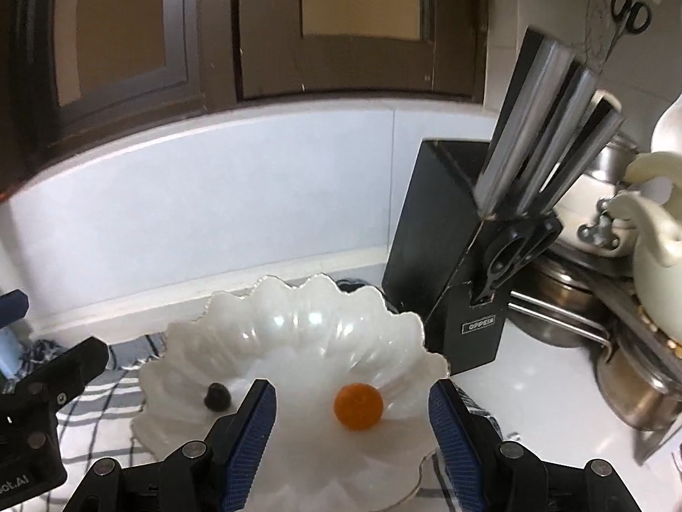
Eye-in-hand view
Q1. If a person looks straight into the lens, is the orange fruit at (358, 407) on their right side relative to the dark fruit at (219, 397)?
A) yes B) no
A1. B) no

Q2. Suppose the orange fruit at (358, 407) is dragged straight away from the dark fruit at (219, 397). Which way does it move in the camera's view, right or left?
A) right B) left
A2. A) right

